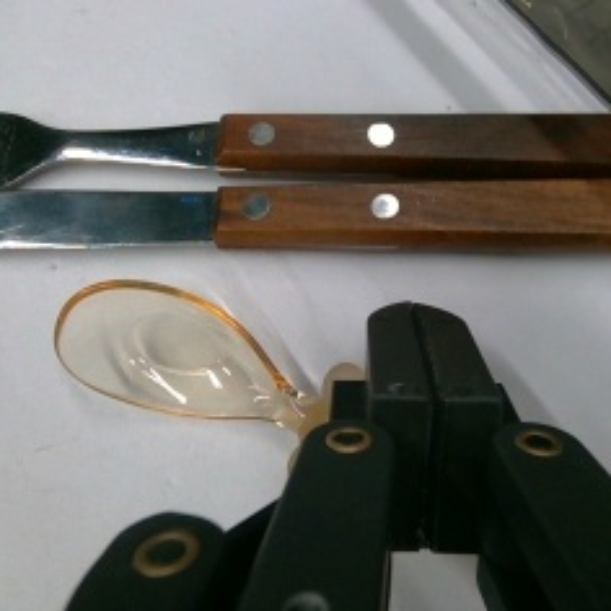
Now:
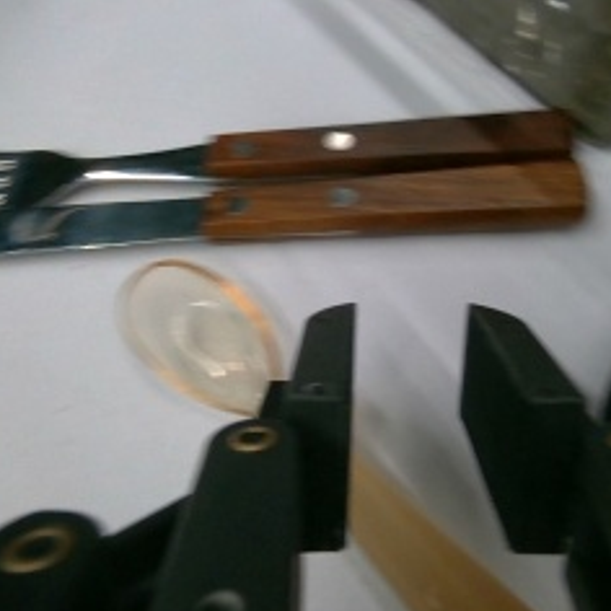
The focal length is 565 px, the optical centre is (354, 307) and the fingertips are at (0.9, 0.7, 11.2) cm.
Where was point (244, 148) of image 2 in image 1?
[263, 134]
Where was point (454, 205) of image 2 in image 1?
[515, 226]
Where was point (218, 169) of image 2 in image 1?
[232, 158]
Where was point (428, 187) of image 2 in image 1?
[485, 201]
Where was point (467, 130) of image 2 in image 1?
[531, 133]
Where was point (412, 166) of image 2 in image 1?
[466, 173]
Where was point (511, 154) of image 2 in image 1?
[580, 165]
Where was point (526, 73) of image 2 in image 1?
[598, 68]
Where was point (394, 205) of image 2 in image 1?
[445, 221]
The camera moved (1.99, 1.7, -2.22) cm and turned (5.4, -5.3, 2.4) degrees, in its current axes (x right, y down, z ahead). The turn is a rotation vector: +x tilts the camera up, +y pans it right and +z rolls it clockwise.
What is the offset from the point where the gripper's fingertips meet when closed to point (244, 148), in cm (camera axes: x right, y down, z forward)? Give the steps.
Match in image 1: (263, 134)
Lens distortion: small
With the camera's turn undone = (263, 134) rotated by (-5.4, 5.3, -2.4) degrees = (312, 195)
Parallax in x = 312 - 244 = 68 px
Pixels from centre = 312 - 354 = -42 px
Depth = (focal length · move right - pixels from centre · move ahead) / parallax = (565 · 1.99 - (-42) · (-2.22)) / 68 = (1124.35 - 93.24) / 68 = 1031.11 / 68 = 15.2 cm
Right of the camera = (x - centre x) · depth / focal length = (244 - 354) · 15.2 / 565 = -3.0 cm
Down from the camera = (y - centre y) · depth / focal length = (148 - 307) · 15.2 / 565 = -4.3 cm
Offset = (right, down, depth) - fingertips = (-3.0, -4.3, 15.2) - (0.9, 0.7, 11.2) = (-3.9, -5.0, 4.0) cm
Between the fingers? no
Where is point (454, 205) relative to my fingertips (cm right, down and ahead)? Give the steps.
Match in image 1: (515, 226)
Lens distortion: small
With the camera's turn undone = (515, 226) rotated by (-5.4, 5.3, -2.4) degrees = (569, 270)
Parallax in x = 569 - 454 = 115 px
Pixels from centre = 569 - 354 = 215 px
Depth = (focal length · move right - pixels from centre · move ahead) / parallax = (565 · 1.99 - 215 · (-2.22)) / 115 = (1124.35 - (-477.3)) / 115 = 1601.65 / 115 = 13.9 cm
Right of the camera = (x - centre x) · depth / focal length = (454 - 354) · 13.9 / 565 = 2.5 cm
Down from the camera = (y - centre y) · depth / focal length = (205 - 307) · 13.9 / 565 = -2.5 cm
Offset = (right, down, depth) - fingertips = (2.5, -2.5, 13.9) - (0.9, 0.7, 11.2) = (1.6, -3.2, 2.7) cm
Between the fingers? no
